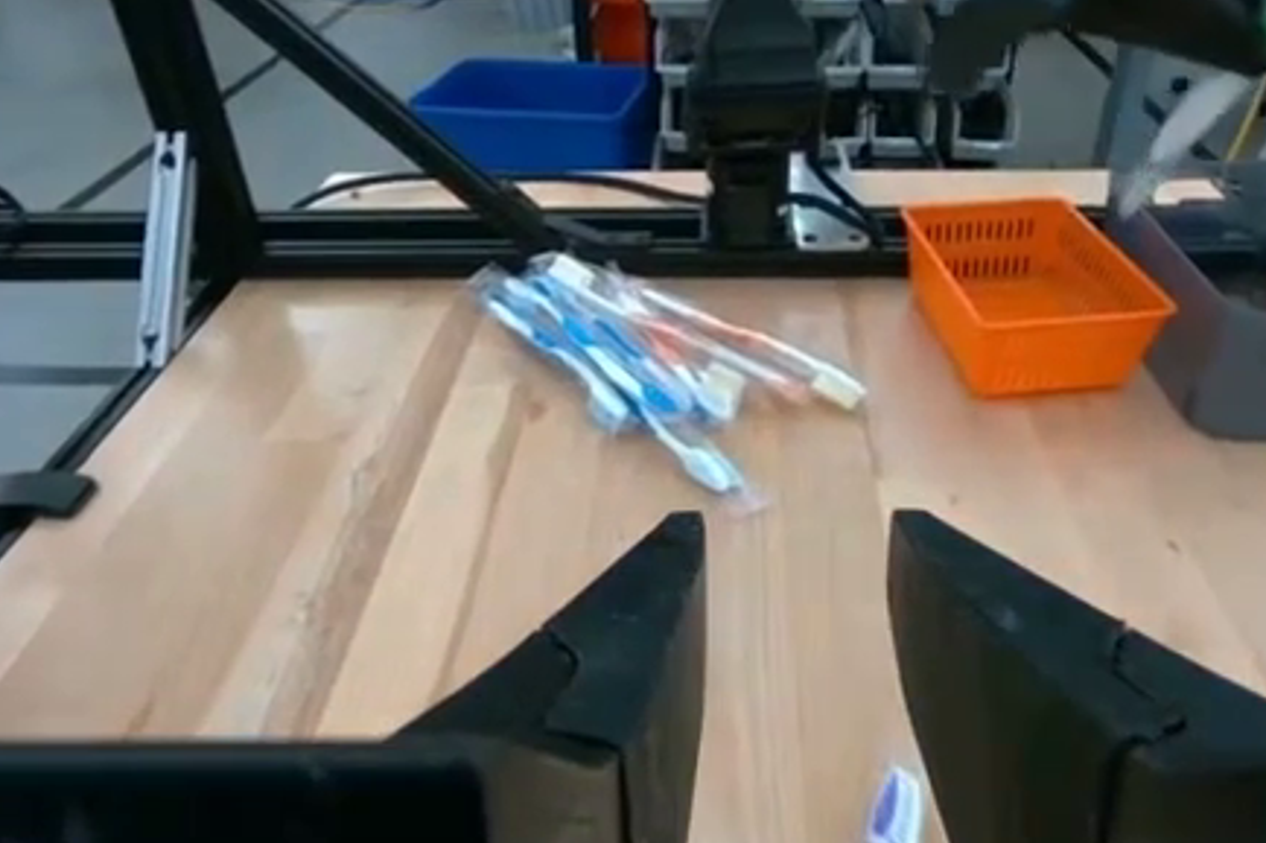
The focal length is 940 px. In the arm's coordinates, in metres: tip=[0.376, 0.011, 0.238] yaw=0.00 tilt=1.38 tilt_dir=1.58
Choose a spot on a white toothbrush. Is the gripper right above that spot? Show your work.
White toothbrush: pixel (894, 824)
Going straight down, the gripper lands: below the image
Offset right in the image ≈ 0.050 m
Offset up in the image ≈ 0.116 m
Image right, in the arm's axes = (cos(yaw), sin(yaw)) = (cos(0.00), sin(0.00)) = (1.000, 0.000)
Image up, in the arm's axes = (-sin(yaw), cos(yaw)) = (0.000, 1.000)
Move = offset right × image right + offset up × image up = 0.050 × (1.000, 0.000) + 0.116 × (0.000, 1.000) = (0.050, 0.116) m
Goal = tip + move = (0.376, 0.011) + (0.050, 0.116) = (0.426, 0.127) m
Length of the move = √(0.050² + 0.116²) = 0.126 m
Lined up (within 0.02 m)? 0.126 ≥ 0.02, so no
